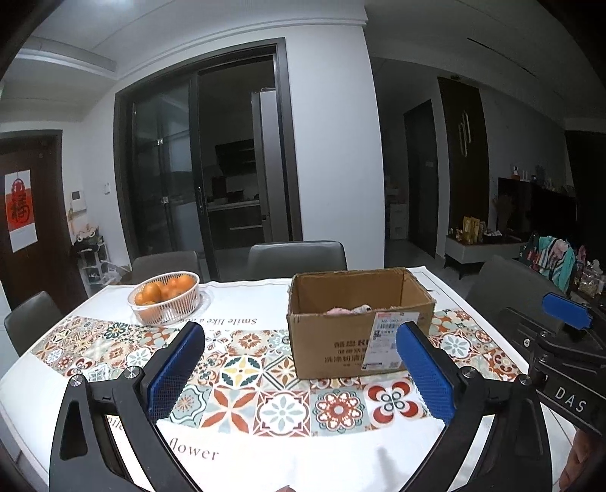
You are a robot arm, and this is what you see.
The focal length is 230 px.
From the camera, how far is the spot at (421, 108)? Tell me briefly.
Answer: Depth: 230.8 centimeters.
From the camera, how far is the patterned tablecloth seen at (242, 363)? Tell me briefly.
Answer: Depth: 42.7 centimeters.
From the camera, how far is the spot at (233, 190)? Tell me briefly.
Answer: Depth: 366.1 centimeters.
From the camera, how far is the table seen at (252, 404)? Tell me briefly.
Answer: Depth: 32.9 centimeters.
